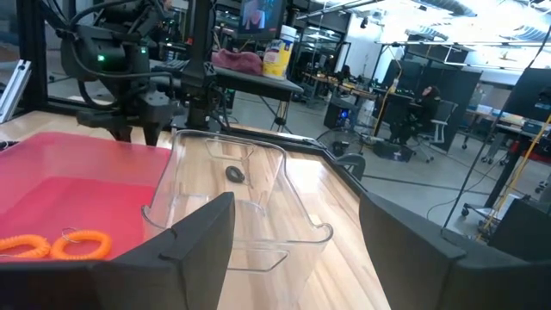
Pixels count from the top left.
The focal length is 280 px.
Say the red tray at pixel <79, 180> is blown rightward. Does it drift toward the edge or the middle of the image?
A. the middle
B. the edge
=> A
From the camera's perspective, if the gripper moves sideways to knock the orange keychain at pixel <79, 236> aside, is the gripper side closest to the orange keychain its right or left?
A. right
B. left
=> B
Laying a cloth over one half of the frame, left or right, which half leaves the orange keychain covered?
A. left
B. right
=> A
